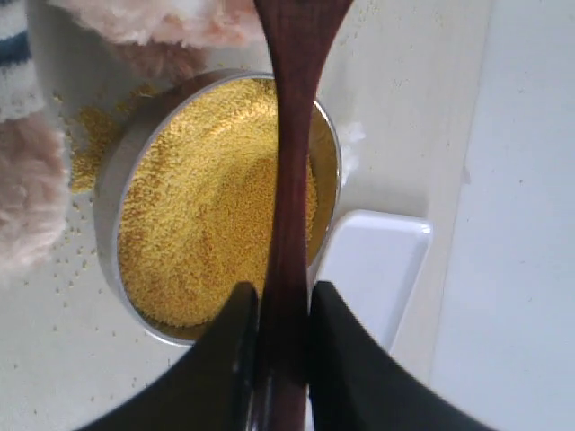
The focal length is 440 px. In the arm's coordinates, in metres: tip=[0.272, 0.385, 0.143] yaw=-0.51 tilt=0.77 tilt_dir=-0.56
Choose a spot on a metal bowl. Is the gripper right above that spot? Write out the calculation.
Metal bowl: pixel (120, 162)
Spot straight below the gripper: (69, 173)
Offset right in the picture ≈ 0.000 m
Offset up in the picture ≈ 0.020 m
Picture right, in the arm's axes = (cos(yaw), sin(yaw)) = (cos(-0.51), sin(-0.51)) = (0.873, -0.488)
Picture up, in the arm's axes = (-sin(yaw), cos(yaw)) = (0.488, 0.873)
Move = offset right * picture right + offset up * picture up = 0.000 * (0.873, -0.488) + 0.020 * (0.488, 0.873) = (0.010, 0.017) m
Goal = tip + move = (0.272, 0.385) + (0.010, 0.017) = (0.282, 0.402) m
Distance to move = sqrt(0.010^2 + 0.017^2) = 0.01972 m
Lined up (within 0.02 m)? 0.01972 < 0.02, so yes
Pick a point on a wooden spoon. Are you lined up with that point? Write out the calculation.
Wooden spoon: pixel (300, 27)
Spot straight below the gripper: (69, 173)
Offset right in the picture ≈ 0.011 m
Offset up in the picture ≈ 0.073 m
Picture right, in the arm's axes = (cos(yaw), sin(yaw)) = (cos(-0.51), sin(-0.51)) = (0.873, -0.488)
Picture up, in the arm's axes = (-sin(yaw), cos(yaw)) = (0.488, 0.873)
Move = offset right * picture right + offset up * picture up = 0.011 * (0.873, -0.488) + 0.073 * (0.488, 0.873) = (0.045, 0.058) m
Goal = tip + move = (0.272, 0.385) + (0.045, 0.058) = (0.317, 0.443) m
Distance to move = sqrt(0.045^2 + 0.058^2) = 0.073 m
Lined up (within 0.02 m)? 0.073 >= 0.02, so no
